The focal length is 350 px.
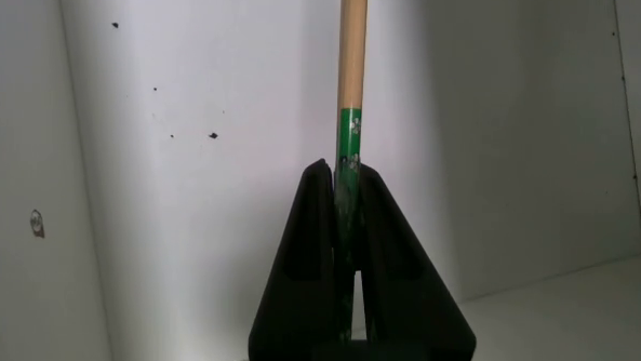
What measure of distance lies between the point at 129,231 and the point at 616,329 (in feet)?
0.888

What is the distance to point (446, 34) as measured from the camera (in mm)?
241

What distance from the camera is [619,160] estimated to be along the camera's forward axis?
270mm

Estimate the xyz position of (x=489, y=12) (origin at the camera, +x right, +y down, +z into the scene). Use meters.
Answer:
(0.118, -0.119, 0.248)

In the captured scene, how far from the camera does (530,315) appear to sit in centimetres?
21.6

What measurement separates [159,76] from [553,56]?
10.75 inches

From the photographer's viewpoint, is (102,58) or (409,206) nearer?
(102,58)

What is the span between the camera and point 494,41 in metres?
0.249

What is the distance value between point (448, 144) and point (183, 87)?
173 millimetres

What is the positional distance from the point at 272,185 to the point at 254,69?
70 millimetres

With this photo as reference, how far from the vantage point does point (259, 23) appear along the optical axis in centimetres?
20.9

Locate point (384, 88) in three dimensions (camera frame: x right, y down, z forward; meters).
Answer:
(0.041, -0.060, 0.229)

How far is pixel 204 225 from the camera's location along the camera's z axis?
20.1 cm

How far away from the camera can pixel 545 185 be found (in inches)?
10.21

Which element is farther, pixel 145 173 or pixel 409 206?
pixel 409 206

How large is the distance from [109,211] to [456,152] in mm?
219

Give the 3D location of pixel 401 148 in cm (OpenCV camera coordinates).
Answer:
(5.3, -2.1, 23.2)

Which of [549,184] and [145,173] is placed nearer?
[145,173]

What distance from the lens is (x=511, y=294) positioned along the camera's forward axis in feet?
0.800

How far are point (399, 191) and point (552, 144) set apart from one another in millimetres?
129

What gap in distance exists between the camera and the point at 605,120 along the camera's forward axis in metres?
0.268
